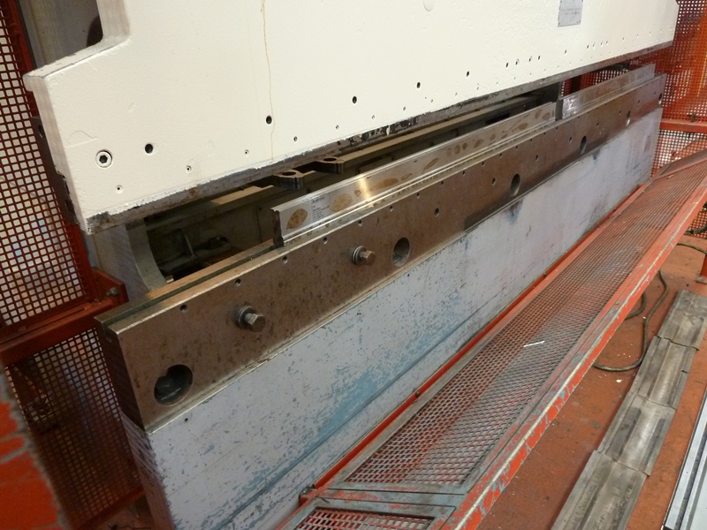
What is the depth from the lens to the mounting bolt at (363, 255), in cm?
107.5
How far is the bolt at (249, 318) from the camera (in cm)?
87.4
